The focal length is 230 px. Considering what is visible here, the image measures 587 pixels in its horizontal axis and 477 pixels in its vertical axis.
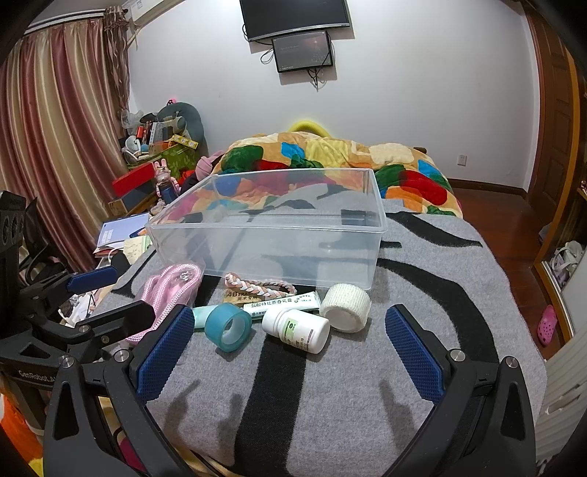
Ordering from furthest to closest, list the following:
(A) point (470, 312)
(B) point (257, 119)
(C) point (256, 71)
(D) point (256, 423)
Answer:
(B) point (257, 119) > (C) point (256, 71) > (A) point (470, 312) > (D) point (256, 423)

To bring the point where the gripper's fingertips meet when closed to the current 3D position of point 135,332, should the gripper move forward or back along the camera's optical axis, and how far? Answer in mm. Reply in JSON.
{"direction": "back", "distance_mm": 25}

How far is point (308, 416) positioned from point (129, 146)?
86.27 inches

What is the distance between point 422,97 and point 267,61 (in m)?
1.16

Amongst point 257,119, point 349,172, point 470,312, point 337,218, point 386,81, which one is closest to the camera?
point 470,312

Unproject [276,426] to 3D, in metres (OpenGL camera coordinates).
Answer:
(-0.008, -0.124, -0.117)

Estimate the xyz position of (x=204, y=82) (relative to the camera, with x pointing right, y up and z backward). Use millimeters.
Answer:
(-678, 1301, -1407)

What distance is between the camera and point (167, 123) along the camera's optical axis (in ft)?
4.91

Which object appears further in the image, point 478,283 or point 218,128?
point 218,128

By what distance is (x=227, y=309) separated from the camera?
6.64 inches

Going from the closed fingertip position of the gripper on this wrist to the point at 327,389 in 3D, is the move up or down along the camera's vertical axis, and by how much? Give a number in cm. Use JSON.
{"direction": "down", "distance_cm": 6.8}

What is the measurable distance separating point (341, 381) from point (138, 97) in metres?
2.51

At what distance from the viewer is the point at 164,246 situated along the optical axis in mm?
241

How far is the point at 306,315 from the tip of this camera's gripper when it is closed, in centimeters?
4.1

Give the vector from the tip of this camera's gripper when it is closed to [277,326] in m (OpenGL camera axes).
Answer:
(-0.009, -0.027, -0.035)

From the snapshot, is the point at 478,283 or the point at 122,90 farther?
the point at 122,90

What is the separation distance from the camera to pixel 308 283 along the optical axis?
0.724 ft

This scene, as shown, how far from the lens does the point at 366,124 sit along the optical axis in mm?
1447

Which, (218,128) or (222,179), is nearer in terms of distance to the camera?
(222,179)

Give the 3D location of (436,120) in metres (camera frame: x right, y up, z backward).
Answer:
(1.117, 0.928, -1.262)

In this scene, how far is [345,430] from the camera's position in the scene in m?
0.11

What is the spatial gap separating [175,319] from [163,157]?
1.69 m

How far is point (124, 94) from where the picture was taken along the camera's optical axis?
1304mm

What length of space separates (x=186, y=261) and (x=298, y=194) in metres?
0.18

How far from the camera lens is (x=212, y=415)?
12.5 cm

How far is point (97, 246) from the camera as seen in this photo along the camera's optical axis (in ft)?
2.24

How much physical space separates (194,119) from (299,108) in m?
0.86
